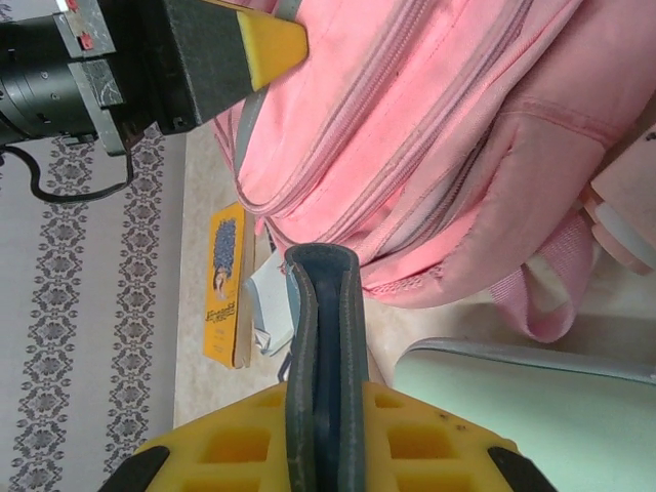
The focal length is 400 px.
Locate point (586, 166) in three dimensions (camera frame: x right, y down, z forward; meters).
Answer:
(0.105, -0.034, 0.162)

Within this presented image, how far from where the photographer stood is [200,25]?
7.17 inches

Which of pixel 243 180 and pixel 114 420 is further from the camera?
pixel 114 420

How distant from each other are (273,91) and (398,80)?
78mm

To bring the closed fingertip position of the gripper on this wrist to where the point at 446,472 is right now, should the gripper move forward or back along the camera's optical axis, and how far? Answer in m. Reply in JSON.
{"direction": "back", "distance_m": 0.035}

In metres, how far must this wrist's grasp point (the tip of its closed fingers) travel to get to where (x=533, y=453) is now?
0.115

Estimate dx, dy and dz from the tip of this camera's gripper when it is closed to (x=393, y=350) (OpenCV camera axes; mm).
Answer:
(47, 37, 201)

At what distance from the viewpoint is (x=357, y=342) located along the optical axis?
8.4cm

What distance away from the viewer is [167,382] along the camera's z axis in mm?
796

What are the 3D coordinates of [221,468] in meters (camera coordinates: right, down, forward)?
(-0.016, 0.032, 0.058)

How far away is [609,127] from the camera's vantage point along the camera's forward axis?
6.10 inches

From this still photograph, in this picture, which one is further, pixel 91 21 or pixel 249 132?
pixel 249 132

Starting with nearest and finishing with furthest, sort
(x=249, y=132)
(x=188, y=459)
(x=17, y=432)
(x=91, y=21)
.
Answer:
(x=188, y=459), (x=91, y=21), (x=249, y=132), (x=17, y=432)

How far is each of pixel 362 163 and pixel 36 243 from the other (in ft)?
2.426

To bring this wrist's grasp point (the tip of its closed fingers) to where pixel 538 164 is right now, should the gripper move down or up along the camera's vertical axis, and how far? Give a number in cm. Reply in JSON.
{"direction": "up", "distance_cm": 7.0}

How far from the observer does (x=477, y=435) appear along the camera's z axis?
0.218ft

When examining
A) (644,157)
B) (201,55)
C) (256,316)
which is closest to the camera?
(644,157)

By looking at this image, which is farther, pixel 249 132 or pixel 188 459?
pixel 249 132

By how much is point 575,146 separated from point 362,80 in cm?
9.8

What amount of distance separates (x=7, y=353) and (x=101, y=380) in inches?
6.05

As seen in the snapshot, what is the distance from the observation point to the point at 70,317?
724 millimetres

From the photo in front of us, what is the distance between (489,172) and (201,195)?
63.8 cm

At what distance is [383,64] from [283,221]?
12.4 cm

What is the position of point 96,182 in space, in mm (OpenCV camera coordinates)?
(-457, -133, 791)

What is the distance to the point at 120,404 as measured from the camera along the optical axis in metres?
0.743

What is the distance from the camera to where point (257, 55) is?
19.2cm

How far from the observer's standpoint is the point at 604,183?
0.464 feet
